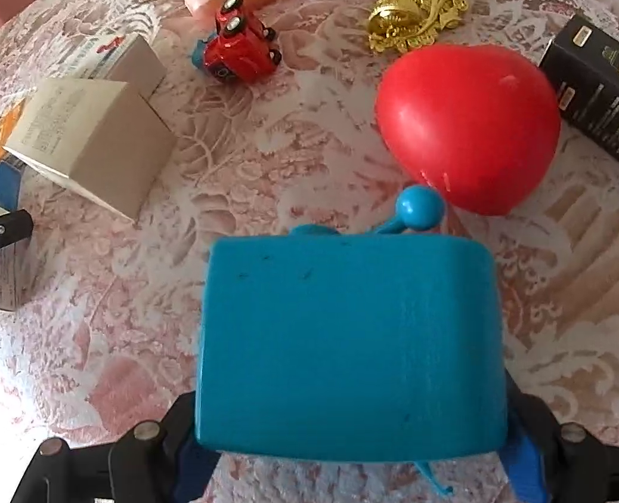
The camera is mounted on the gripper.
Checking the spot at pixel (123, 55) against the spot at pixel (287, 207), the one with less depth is the spot at pixel (287, 207).
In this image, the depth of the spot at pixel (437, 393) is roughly 68 mm.
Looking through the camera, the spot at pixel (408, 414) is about 67 mm away.
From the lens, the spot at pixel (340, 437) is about 68 mm away.
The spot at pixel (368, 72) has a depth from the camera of 166 mm.
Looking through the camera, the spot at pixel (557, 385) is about 111 mm away.
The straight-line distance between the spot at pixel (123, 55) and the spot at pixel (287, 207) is 161 mm.
